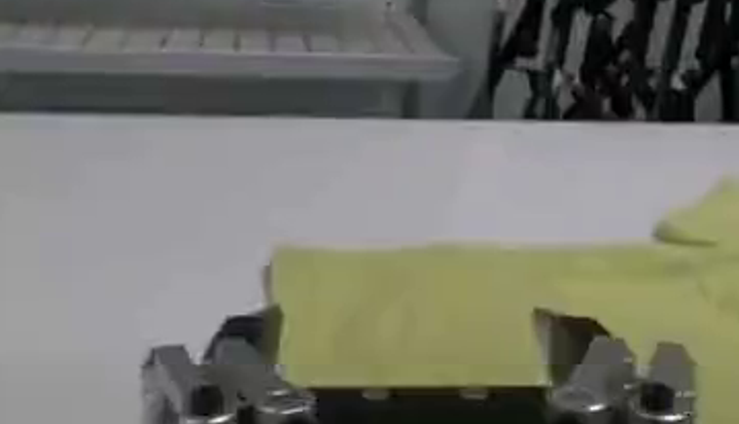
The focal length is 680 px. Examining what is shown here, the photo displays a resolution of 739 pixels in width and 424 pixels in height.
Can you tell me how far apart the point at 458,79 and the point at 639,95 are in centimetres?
44.4

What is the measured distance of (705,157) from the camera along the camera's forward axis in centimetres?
61.7

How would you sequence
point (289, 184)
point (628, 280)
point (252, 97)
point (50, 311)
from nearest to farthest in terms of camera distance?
1. point (50, 311)
2. point (628, 280)
3. point (289, 184)
4. point (252, 97)

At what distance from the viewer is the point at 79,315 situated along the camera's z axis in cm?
35.3

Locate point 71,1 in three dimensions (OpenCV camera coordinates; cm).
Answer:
(-54.1, -38.2, 120.2)

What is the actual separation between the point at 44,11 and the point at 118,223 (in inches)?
34.70

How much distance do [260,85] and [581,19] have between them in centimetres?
63.3

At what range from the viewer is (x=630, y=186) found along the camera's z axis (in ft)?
1.802

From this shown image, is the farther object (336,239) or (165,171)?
(165,171)

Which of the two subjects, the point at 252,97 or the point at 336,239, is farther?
the point at 252,97

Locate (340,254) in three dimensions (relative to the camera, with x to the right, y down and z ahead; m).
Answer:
(-0.018, 0.025, 0.419)

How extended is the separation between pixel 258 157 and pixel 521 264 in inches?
8.98

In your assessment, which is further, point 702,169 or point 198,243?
point 702,169

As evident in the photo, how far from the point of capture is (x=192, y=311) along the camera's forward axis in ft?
1.192

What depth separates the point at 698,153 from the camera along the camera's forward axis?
0.626 metres

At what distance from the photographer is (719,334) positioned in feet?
1.247

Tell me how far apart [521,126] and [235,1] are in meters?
0.840

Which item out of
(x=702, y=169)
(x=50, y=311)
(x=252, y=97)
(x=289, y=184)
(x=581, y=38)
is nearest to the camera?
(x=50, y=311)

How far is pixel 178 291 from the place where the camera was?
379mm

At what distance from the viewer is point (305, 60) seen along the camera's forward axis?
1.036 m

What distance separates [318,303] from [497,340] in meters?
0.097

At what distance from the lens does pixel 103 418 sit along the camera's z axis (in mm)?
294

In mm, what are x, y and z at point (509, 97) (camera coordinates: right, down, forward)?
(297, -244, 1431)
